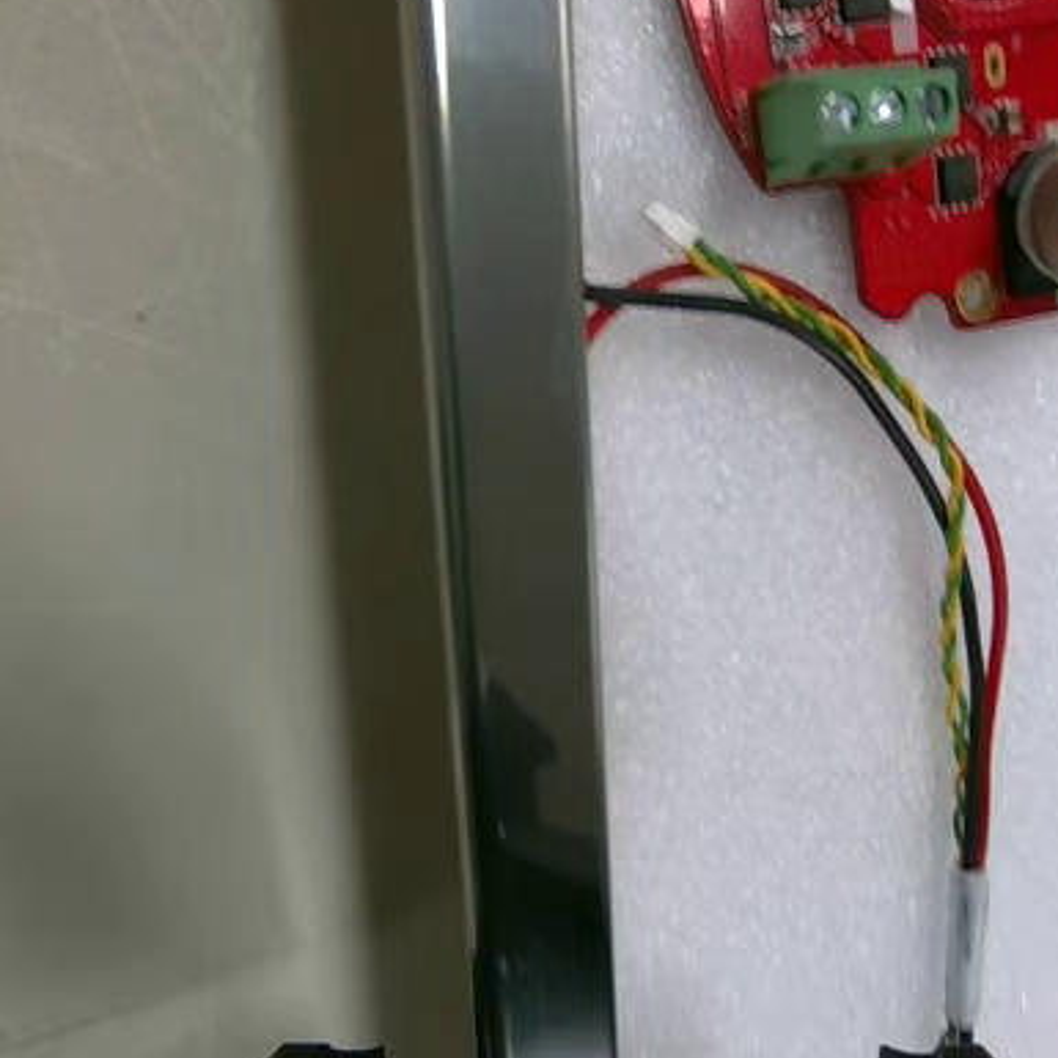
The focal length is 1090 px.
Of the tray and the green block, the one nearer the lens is the tray.
